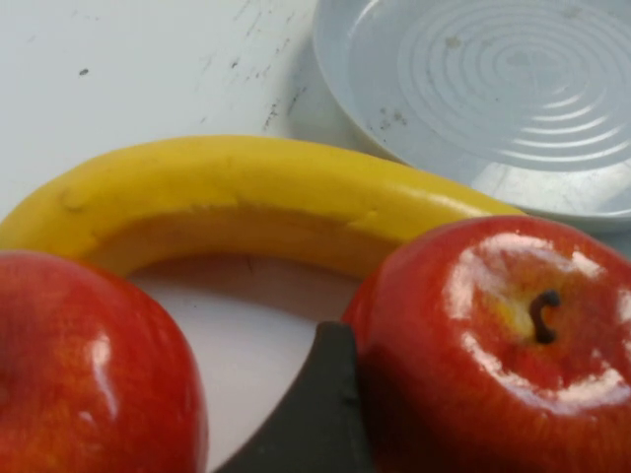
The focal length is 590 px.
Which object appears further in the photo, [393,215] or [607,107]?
[607,107]

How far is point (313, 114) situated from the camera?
0.767ft

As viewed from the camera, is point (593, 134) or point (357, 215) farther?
point (593, 134)

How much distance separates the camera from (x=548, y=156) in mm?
215

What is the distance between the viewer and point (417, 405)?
94 millimetres

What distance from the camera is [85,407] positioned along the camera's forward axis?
101mm

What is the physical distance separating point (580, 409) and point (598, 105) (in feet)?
0.572

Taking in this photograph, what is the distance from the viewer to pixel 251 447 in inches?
2.73

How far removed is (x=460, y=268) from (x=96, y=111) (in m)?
0.185

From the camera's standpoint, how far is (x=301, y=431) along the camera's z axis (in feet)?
0.241

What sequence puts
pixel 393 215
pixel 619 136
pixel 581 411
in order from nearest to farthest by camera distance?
pixel 581 411, pixel 393 215, pixel 619 136

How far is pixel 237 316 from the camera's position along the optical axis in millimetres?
189

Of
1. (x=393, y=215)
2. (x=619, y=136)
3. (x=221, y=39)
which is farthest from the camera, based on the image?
(x=221, y=39)

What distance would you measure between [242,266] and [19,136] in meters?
0.109

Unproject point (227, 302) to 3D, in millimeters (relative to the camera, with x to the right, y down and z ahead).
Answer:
(-27, 19, 192)

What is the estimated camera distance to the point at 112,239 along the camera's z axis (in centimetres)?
17.5

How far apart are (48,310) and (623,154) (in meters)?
0.196

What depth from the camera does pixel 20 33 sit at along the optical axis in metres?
0.267

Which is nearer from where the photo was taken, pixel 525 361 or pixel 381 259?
pixel 525 361

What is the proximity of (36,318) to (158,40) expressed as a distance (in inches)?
7.21

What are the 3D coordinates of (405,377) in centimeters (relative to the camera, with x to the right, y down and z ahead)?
(1.5, 2.2, 9.6)

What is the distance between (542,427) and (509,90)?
0.177 metres

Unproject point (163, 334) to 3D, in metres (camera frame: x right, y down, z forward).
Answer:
(-0.030, 0.018, 0.119)
